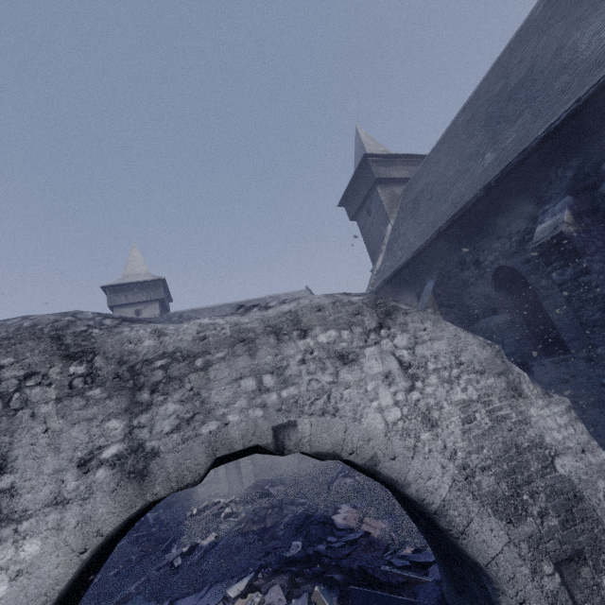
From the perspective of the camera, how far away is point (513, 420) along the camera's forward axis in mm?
2232

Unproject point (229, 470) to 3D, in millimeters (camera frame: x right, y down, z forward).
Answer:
(-4299, 9846, 17750)

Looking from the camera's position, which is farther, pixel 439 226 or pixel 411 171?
pixel 411 171

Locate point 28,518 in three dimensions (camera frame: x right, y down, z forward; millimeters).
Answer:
(-1517, 1197, 1677)

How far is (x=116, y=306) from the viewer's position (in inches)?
882

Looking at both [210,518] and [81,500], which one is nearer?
[81,500]

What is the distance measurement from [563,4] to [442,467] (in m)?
12.8

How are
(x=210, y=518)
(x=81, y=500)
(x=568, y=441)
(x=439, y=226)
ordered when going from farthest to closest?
(x=210, y=518)
(x=439, y=226)
(x=568, y=441)
(x=81, y=500)

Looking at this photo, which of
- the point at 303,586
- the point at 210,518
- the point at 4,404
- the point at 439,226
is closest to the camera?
the point at 4,404

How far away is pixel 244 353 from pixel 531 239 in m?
8.27

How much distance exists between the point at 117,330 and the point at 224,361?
2.61 feet

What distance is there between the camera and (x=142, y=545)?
31.4ft

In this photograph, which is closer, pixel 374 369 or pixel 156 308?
pixel 374 369

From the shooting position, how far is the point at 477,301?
9.20 m

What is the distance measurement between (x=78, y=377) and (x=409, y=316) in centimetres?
241

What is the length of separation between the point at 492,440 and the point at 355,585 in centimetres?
410

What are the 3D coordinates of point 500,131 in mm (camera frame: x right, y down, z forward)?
(5734, -4940, 8758)

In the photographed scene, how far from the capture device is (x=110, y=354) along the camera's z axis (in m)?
2.05

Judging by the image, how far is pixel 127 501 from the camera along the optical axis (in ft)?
5.75

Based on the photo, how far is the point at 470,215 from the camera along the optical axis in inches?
353

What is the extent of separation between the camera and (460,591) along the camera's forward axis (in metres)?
2.23

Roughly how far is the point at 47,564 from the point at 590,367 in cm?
929

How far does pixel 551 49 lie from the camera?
7.91 m
